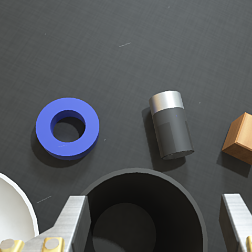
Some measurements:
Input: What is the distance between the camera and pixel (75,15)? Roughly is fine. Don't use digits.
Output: thirty-four centimetres
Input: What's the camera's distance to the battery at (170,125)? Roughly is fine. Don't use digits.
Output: twenty-seven centimetres
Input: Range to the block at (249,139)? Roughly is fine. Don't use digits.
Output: twenty-seven centimetres
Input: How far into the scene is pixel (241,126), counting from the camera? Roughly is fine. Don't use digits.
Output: twenty-eight centimetres
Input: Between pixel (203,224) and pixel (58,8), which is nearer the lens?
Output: pixel (203,224)
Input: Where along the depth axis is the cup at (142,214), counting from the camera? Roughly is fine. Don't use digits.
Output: twenty-eight centimetres
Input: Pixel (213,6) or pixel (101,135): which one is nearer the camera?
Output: pixel (101,135)
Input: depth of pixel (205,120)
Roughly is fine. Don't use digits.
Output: thirty-one centimetres
